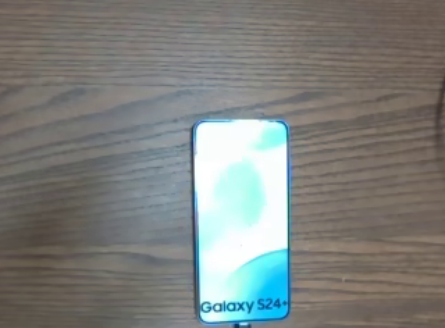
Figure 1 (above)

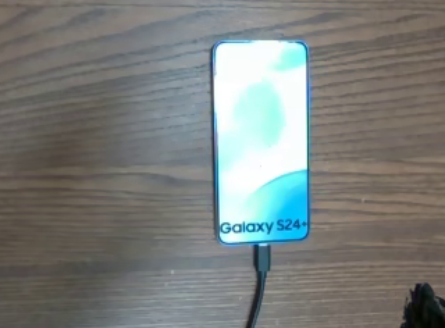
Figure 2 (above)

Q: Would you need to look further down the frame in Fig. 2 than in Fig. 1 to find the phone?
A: no
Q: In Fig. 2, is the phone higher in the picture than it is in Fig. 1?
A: yes
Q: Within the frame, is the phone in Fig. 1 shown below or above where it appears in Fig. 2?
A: below
